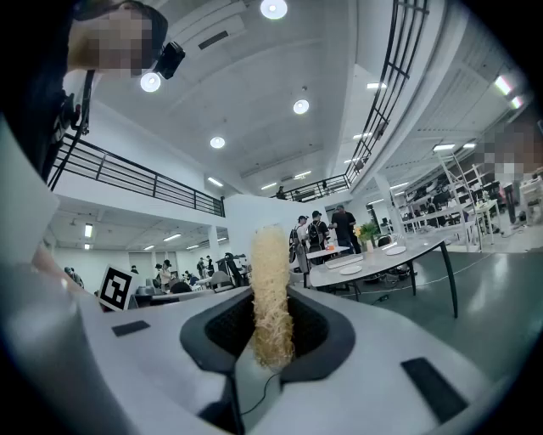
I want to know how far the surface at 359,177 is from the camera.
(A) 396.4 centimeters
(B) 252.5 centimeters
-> A
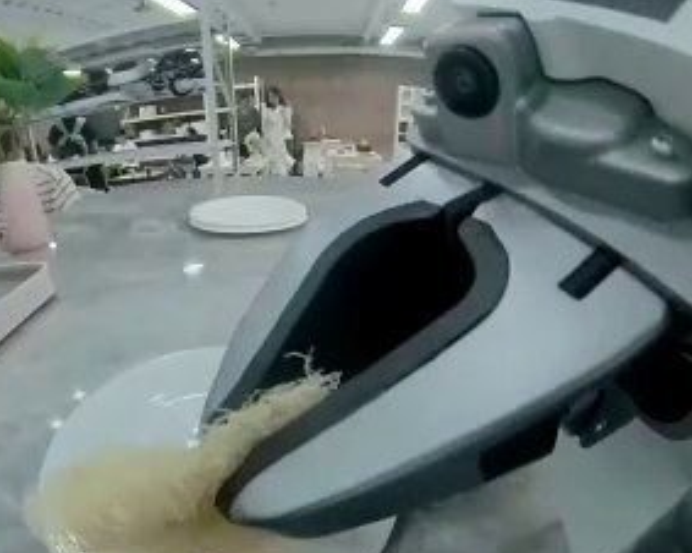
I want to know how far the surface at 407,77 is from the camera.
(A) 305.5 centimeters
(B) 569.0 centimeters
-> B
